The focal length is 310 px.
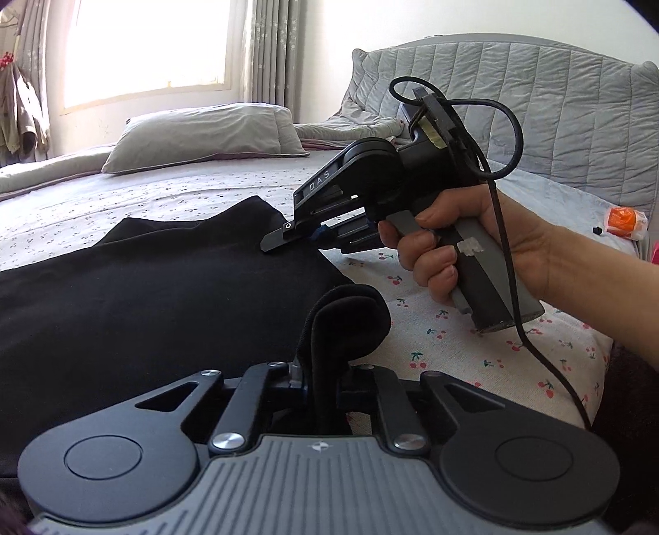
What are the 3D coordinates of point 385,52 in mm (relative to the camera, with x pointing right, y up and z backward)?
(360, 1288, -1344)

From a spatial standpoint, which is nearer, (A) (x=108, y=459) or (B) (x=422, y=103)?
(A) (x=108, y=459)

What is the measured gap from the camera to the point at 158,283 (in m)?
0.206

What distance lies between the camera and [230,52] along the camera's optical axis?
194.5 centimetres

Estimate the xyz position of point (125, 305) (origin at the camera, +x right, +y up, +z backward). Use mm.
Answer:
(-132, -16, -177)

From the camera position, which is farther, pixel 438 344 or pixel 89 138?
pixel 89 138

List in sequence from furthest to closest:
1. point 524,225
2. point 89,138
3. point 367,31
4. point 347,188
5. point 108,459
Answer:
point 89,138
point 367,31
point 347,188
point 524,225
point 108,459

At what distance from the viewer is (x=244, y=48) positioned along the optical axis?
1928mm

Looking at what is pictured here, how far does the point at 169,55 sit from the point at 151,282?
2.641m

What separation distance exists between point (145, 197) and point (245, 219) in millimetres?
297

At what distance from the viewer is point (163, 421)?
0.063m

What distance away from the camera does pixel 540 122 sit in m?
0.749

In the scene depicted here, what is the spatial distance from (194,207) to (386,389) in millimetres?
393

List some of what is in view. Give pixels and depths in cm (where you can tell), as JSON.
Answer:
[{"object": "curtain", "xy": [268, 50], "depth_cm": 195.5}, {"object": "cherry-print bed sheet", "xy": [474, 350], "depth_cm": 17.2}, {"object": "black cable", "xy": [504, 170]}, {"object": "quilted grey headboard", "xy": [556, 103], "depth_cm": 68.0}, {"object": "bright window", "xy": [144, 45]}, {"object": "grey pillow", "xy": [206, 136], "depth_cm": 82.0}]

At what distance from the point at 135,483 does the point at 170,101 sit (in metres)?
2.647

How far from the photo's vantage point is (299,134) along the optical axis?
1.127 meters

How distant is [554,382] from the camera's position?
0.142m

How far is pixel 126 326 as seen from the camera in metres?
0.162
